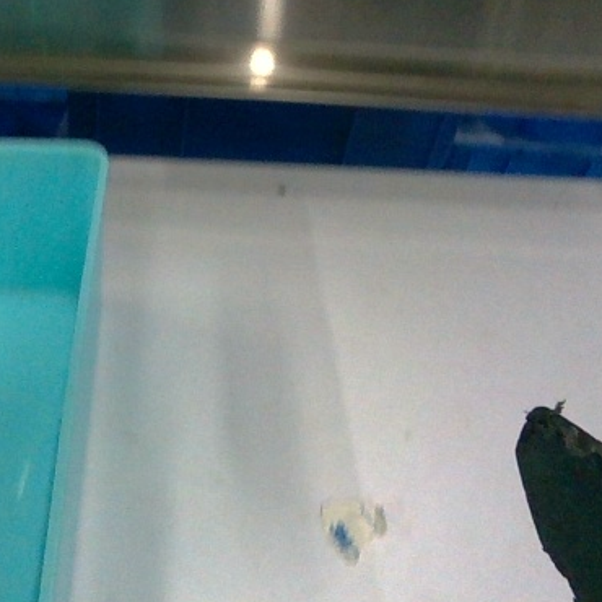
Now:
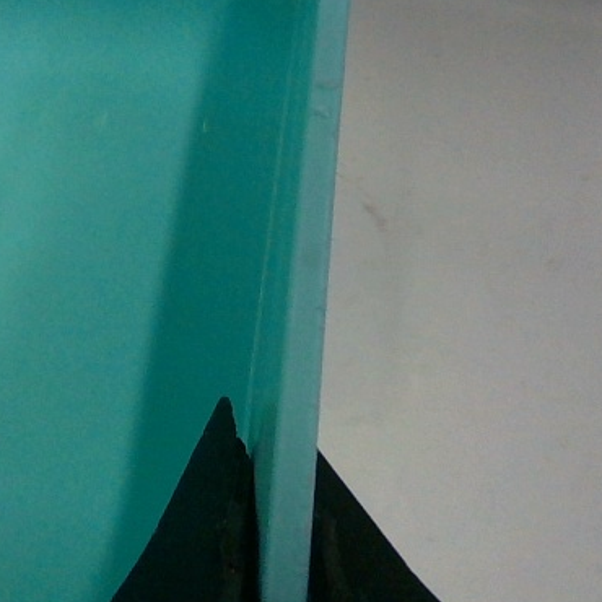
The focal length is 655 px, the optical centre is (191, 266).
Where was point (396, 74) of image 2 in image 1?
[194, 238]
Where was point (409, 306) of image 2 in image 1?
[222, 394]
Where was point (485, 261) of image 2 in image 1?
[273, 355]
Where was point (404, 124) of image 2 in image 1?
[204, 271]
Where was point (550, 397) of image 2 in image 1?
[332, 442]
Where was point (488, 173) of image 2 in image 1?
[268, 296]
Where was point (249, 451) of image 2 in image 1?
on the gripper
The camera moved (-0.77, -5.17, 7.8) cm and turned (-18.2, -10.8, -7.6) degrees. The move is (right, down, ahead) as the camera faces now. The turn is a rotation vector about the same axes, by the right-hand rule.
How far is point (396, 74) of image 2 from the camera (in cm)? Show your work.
Match in image 1: (194, 238)
Lens distortion: small
Corrected for the turn = (194, 238) rotated by (18.2, 10.8, 7.6) degrees = (343, 26)
Parallax in x = 343 - 396 = -53 px
Pixels from centre = 343 - 191 = 152 px
Depth = (focal length * move right - pixels from centre * move ahead) / parallax = (655 * (-0.77) - 152 * 7.8) / (-53) = (-504.35 - 1185.6) / (-53) = -1689.95 / (-53) = 31.9 cm
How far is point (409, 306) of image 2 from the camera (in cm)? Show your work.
Match in image 1: (222, 394)
Lens distortion: small
Corrected for the turn = (222, 394) rotated by (18.2, 10.8, 7.6) degrees = (344, 196)
Parallax in y = 196 - 306 = -110 px
Pixels from centre = 196 - 266 = -70 px
Depth = (focal length * move down - pixels from centre * move ahead) / parallax = (655 * (-5.17) - (-70) * 7.8) / (-110) = (-3386.35 - (-546)) / (-110) = -2840.35 / (-110) = 25.8 cm
